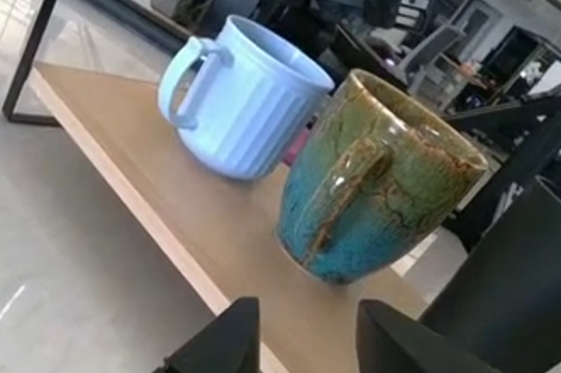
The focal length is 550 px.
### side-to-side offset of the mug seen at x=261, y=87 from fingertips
1.0 centimetres to the left

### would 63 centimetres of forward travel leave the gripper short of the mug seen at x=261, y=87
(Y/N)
N

